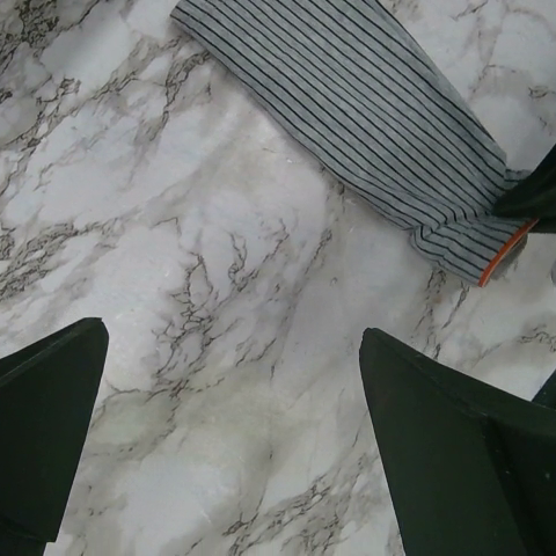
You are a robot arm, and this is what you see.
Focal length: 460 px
Splitting the photo down the middle, which half would be safe to throw away if the orange-trimmed hem is needed, left or right?
Answer: left
After a top-bottom mirror of this image, would the orange-trimmed hem sit in the right or left half?
Answer: right
